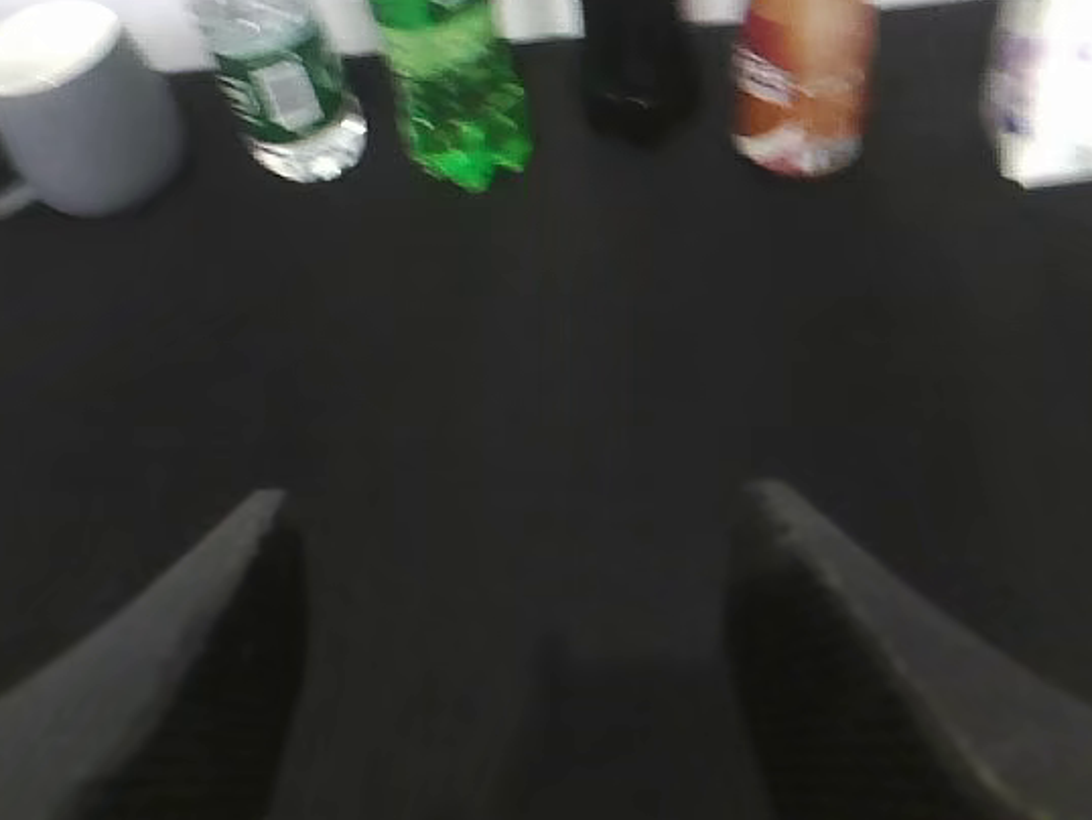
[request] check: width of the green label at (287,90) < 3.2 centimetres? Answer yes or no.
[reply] No
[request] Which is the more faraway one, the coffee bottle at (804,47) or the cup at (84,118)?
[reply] The cup
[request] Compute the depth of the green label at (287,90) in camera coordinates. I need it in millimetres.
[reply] Around 488 millimetres
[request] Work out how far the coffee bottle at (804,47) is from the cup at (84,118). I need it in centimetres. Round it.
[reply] Around 34 centimetres
